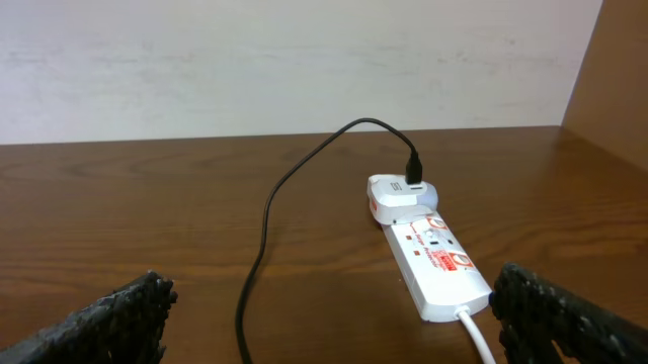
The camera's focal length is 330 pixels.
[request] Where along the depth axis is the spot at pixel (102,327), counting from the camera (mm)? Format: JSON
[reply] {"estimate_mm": 71}
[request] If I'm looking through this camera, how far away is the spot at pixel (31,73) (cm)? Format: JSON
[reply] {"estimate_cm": 52.3}
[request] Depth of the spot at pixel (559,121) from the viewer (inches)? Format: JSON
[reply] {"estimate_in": 26.6}
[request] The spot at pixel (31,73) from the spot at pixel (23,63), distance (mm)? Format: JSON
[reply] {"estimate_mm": 16}
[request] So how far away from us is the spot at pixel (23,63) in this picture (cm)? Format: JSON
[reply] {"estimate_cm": 51.5}
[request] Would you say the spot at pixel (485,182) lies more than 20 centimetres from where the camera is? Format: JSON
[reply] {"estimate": true}
